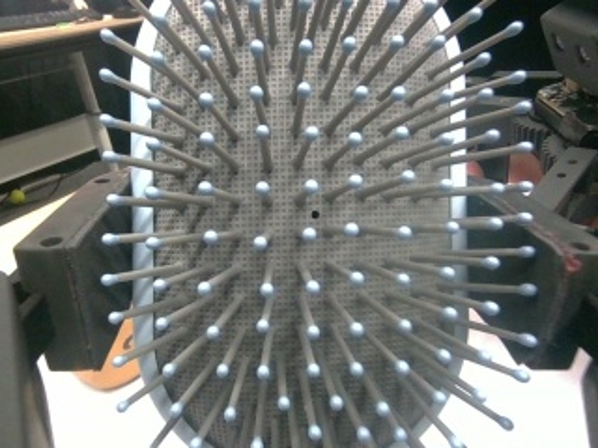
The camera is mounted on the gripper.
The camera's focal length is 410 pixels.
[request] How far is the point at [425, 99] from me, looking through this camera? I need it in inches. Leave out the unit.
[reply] 3.7
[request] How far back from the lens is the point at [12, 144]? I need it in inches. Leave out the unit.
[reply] 58.1
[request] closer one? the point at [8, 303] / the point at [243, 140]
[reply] point at [8, 303]
